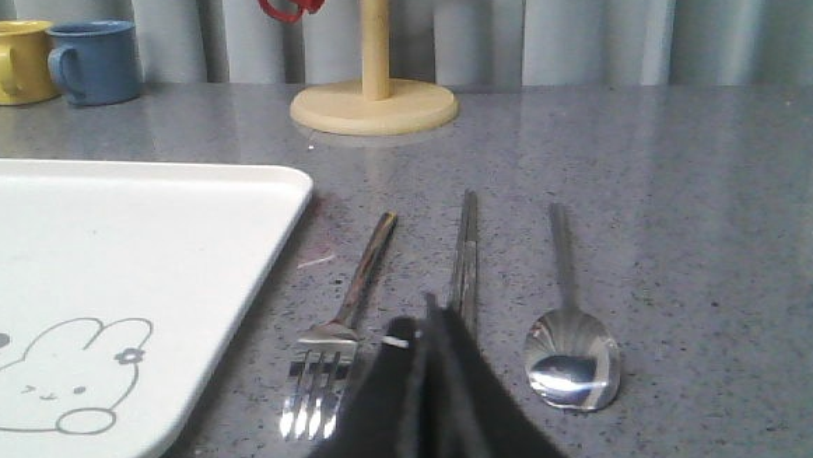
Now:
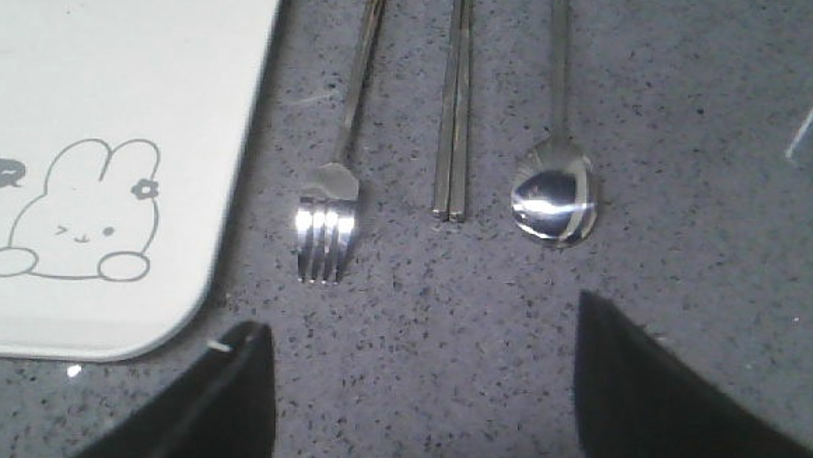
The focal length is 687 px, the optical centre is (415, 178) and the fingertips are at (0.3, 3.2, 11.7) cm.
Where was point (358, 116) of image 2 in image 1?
[363, 301]
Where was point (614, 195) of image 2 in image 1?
[638, 368]
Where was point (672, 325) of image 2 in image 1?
out of view
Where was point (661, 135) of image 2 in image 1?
[677, 321]
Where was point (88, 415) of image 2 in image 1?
out of view
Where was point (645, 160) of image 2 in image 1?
[666, 340]
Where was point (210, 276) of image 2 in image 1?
[178, 425]
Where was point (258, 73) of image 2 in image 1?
[265, 266]
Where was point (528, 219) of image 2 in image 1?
[545, 384]
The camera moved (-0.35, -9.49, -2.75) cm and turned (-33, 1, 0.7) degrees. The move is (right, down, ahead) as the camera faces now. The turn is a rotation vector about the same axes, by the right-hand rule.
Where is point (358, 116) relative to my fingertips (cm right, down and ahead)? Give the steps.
Same point in image 1: (363, 301)
Lens distortion: small
Corrected for the turn = (363, 301) rotated by (33, -1, -0.7) degrees = (346, -111)
Disparity in y = -111 - 116 = -227 px
Pixels from centre = -111 - 178 = -289 px
Depth = (focal length * move down - pixels from centre * move ahead) / disparity = (687 * (-9.49) - (-289) * (-2.75)) / (-227) = (-6519.63 - 794.75) / (-227) = -7314.38 / (-227) = 32.2 cm
Right of the camera = (x - centre x) * depth / focal length = (358 - 415) * 32.2 / 687 = -2.7 cm
Down from the camera = (y - centre y) * depth / focal length = (116 - 178) * 32.2 / 687 = -2.9 cm
Offset = (right, down, depth) - fingertips = (-2.7, -2.9, 32.2) - (0.3, 3.2, 11.7) = (-3.0, -6.1, 20.5) cm
Between the fingers? no
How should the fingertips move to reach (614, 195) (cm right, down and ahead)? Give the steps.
Same point in image 1: (638, 368)
Lens distortion: small
Corrected for the turn = (638, 368) rotated by (33, -1, -0.7) degrees = (627, -42)
Disparity in y = -42 - 195 = -237 px
Pixels from centre = -42 - 178 = -220 px
Depth = (focal length * move down - pixels from centre * move ahead) / disparity = (687 * (-9.49) - (-220) * (-2.75)) / (-237) = (-6519.63 - 605) / (-237) = -7124.63 / (-237) = 30.1 cm
Right of the camera = (x - centre x) * depth / focal length = (614 - 415) * 30.1 / 687 = 8.7 cm
Down from the camera = (y - centre y) * depth / focal length = (195 - 178) * 30.1 / 687 = 0.7 cm
Offset = (right, down, depth) - fingertips = (8.7, 0.7, 30.1) - (0.3, 3.2, 11.7) = (8.4, -2.5, 18.4) cm
Between the fingers? no
